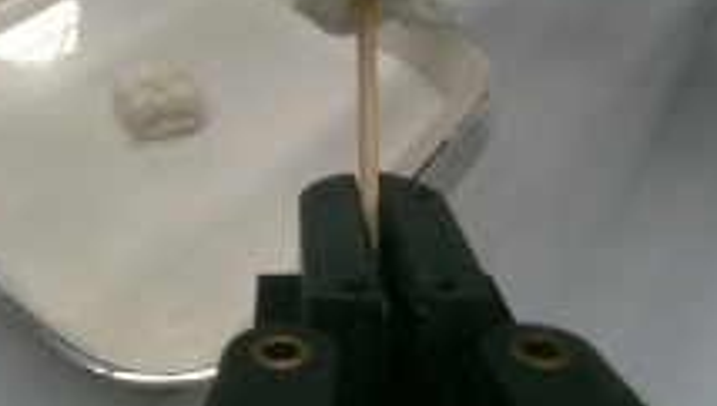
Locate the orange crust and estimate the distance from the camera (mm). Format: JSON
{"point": null, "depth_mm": null}
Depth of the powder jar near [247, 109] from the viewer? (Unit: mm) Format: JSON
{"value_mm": null}
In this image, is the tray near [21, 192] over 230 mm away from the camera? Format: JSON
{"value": false}
